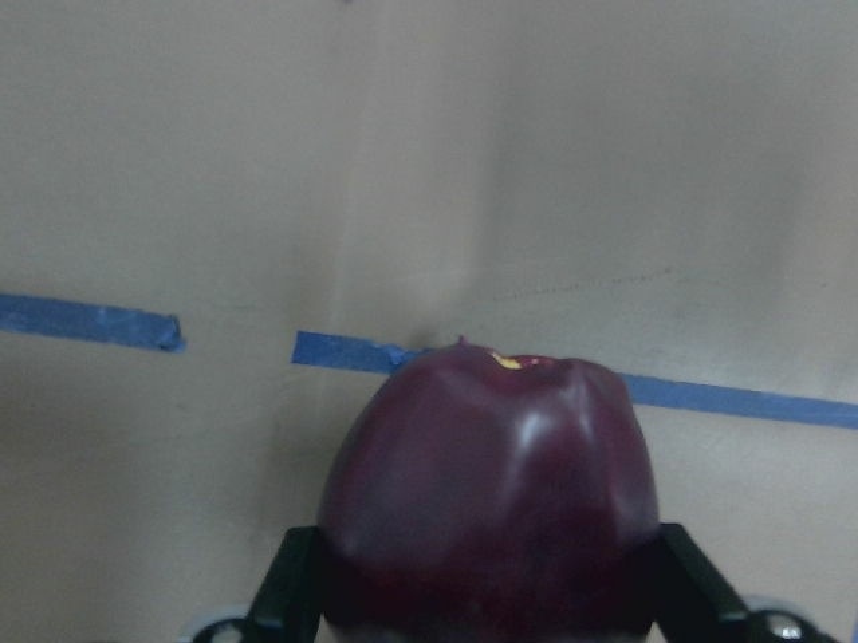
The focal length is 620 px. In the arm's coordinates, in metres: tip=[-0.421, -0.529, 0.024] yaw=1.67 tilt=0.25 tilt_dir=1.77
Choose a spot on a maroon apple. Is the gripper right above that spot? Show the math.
Maroon apple: at (489, 508)
Spot straight below the gripper: (480, 546)
Offset right in the image ≈ -0.004 m
Offset up in the image ≈ 0.018 m
Image right, in the arm's axes = (cos(yaw), sin(yaw)) = (cos(1.67), sin(1.67)) = (-0.099, 0.995)
Image up, in the arm's axes = (-sin(yaw), cos(yaw)) = (-0.995, -0.099)
Move = offset right * image right + offset up * image up = -0.004 * (-0.099, 0.995) + 0.018 * (-0.995, -0.099) = (-0.018, -0.006) m
Goal = tip + move = (-0.421, -0.529) + (-0.018, -0.006) = (-0.439, -0.535) m
Length of the move = sqrt((-0.018)^2 + (-0.006)^2) = 0.019 m
Lined up (within 0.02 m)? 0.019 < 0.02, so yes
